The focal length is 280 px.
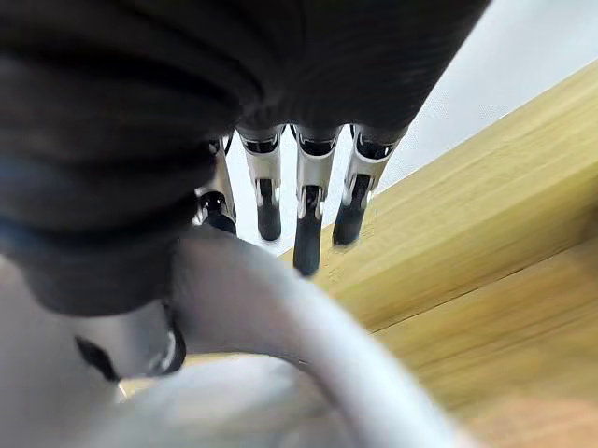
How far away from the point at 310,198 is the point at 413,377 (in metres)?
0.085

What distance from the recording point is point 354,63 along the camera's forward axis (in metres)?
0.052

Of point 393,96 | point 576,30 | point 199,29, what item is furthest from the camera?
point 576,30

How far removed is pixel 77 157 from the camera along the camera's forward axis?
40 mm

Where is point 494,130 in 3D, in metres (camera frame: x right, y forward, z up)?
(0.098, 0.135, 0.050)

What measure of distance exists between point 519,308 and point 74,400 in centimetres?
15.4

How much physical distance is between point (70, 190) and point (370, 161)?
0.296 ft

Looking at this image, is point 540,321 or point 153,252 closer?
point 153,252

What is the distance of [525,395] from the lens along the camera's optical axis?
0.280 feet

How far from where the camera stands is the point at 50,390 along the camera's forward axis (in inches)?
2.44

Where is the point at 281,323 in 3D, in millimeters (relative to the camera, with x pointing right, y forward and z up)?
(-2, 71, -23)

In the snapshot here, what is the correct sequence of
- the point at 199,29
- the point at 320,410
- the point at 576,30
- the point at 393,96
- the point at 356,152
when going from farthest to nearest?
the point at 576,30
the point at 356,152
the point at 320,410
the point at 393,96
the point at 199,29

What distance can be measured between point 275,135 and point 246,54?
0.157 ft

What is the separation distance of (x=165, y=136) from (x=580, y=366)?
0.413 feet

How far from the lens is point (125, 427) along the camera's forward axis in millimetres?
69

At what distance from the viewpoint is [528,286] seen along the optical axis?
0.405 ft

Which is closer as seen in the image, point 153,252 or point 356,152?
point 153,252

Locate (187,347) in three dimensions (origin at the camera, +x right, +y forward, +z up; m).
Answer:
(-0.026, 0.071, -0.029)

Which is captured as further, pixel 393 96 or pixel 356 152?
pixel 356 152

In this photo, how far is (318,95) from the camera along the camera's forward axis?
6.1 centimetres

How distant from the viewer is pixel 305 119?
0.069m

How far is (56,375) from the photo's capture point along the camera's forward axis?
2.36 inches

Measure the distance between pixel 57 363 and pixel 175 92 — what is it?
60mm
